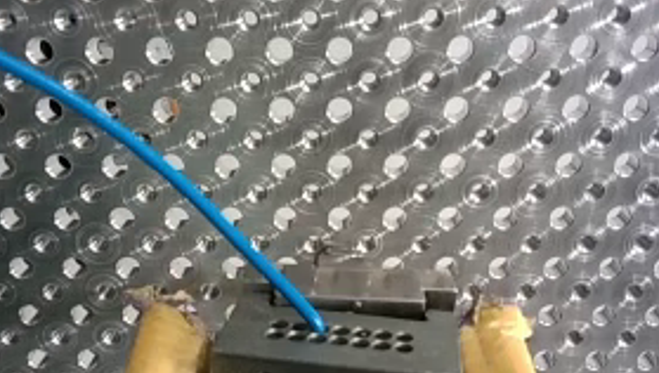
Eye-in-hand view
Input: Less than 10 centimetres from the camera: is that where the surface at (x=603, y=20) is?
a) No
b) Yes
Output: a)
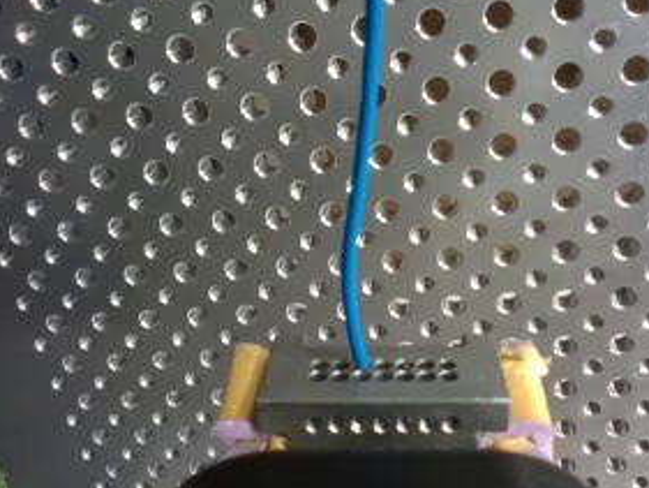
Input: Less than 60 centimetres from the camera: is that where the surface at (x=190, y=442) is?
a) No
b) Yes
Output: b)
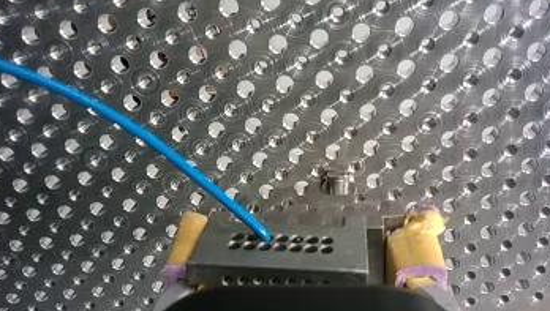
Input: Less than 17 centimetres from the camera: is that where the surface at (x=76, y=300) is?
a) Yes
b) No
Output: b)
